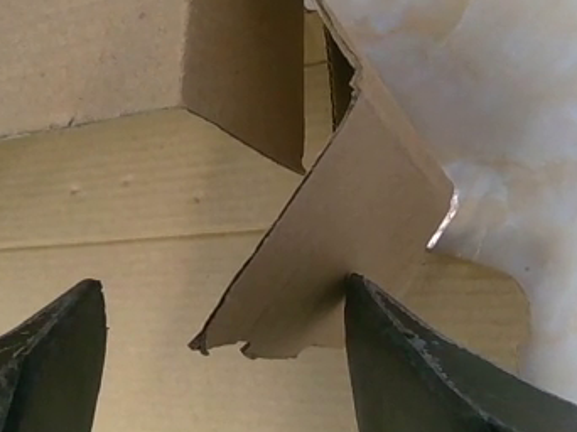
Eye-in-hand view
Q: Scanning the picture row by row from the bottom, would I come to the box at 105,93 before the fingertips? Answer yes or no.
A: no
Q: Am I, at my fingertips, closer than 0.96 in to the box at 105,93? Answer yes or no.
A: no
